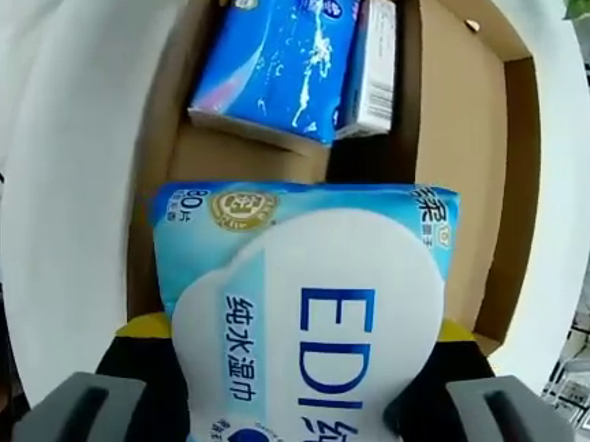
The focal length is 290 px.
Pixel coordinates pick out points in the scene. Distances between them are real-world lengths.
Between pixel 217,178 and pixel 506,345, the distance is 21.1 inches.
The distance separating pixel 398,18 and pixel 383,179 is roughly 5.2 inches.
The distance between the lens and pixel 383,179 is 7.6 inches.
Taking pixel 190,4 as the reference, pixel 398,18 is farther away by 2.2 inches.
Of pixel 385,109 and pixel 257,405, the one farther from the camera is pixel 385,109.
Seen from the camera, pixel 506,345 lies at a depth of 14.8 inches.
